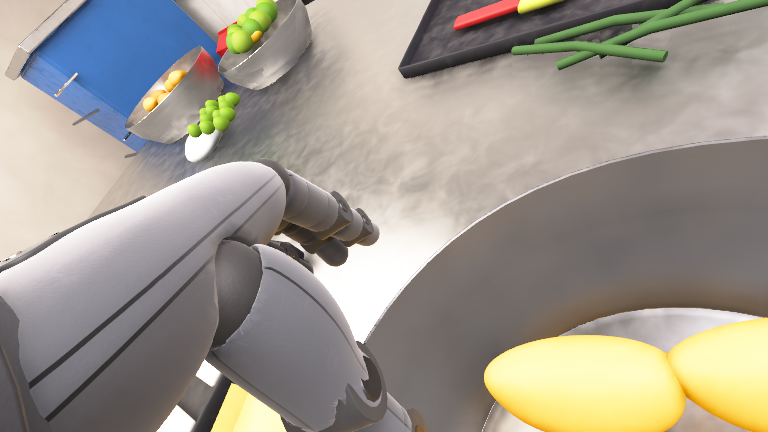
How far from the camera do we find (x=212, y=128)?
1.284 m

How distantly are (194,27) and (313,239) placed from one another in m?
2.652

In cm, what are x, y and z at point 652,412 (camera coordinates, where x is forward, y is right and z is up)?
(22.8, 16.4, -12.0)

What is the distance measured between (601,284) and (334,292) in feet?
1.438

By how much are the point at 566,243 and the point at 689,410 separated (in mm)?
182

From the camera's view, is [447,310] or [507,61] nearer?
[447,310]

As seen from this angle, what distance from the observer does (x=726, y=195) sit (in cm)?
30.1

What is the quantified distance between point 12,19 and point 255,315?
12.413ft

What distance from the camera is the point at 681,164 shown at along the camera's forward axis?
0.952 ft

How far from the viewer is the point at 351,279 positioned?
681 millimetres

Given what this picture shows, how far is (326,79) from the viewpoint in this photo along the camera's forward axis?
123.3 cm

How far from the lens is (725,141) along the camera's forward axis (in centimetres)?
26.4

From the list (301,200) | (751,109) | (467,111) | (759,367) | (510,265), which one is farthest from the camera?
(467,111)

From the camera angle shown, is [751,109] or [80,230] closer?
[80,230]

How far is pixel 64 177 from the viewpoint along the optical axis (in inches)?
109.78

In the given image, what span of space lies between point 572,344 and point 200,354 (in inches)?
10.53

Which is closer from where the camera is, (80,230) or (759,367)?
(80,230)

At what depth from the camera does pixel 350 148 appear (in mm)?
922

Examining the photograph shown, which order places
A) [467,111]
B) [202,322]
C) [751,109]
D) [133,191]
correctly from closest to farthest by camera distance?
1. [202,322]
2. [751,109]
3. [467,111]
4. [133,191]

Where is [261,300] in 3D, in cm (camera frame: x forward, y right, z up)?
(8.1, -2.7, -1.8)

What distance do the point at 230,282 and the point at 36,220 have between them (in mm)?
3578

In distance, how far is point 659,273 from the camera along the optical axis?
374 millimetres

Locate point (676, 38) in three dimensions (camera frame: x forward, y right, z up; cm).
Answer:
(57.0, 44.7, 27.1)
